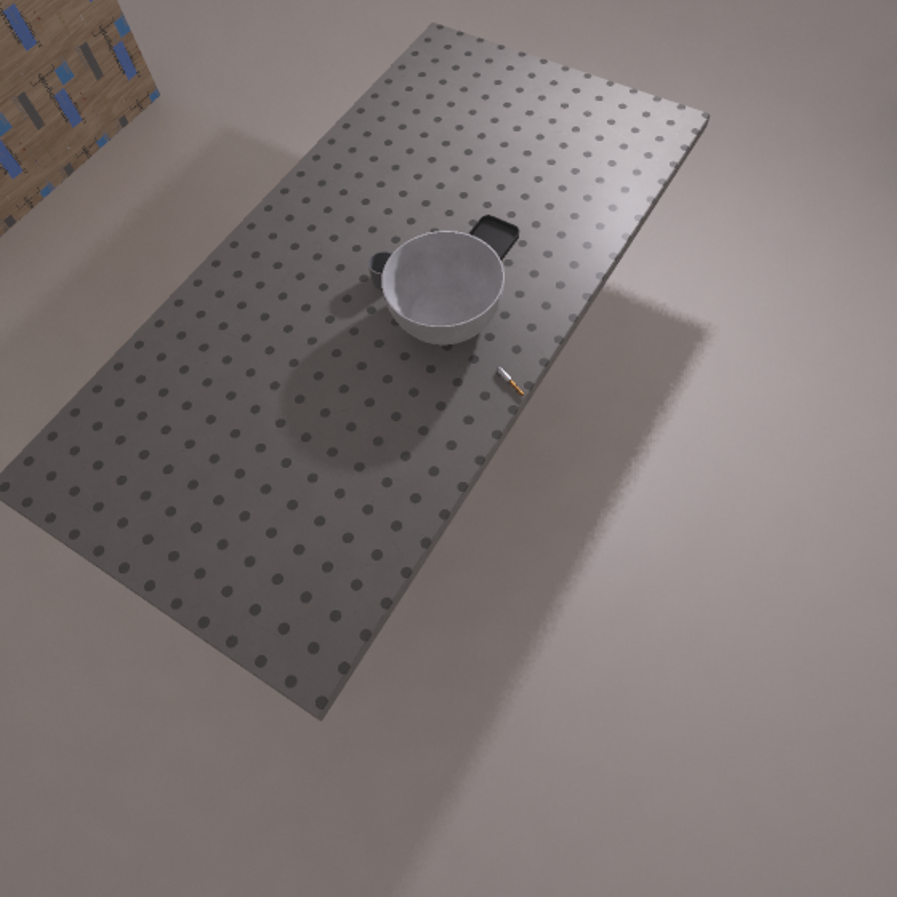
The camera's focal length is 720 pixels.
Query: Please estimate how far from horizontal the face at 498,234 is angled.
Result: 1°
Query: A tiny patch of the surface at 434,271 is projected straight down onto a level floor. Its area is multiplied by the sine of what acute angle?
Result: 33°
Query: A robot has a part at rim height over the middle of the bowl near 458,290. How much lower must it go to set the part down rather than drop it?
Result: 8.4 centimetres
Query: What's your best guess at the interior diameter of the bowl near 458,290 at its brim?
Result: 17.2 centimetres
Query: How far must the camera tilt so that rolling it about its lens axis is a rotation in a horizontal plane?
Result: 27°
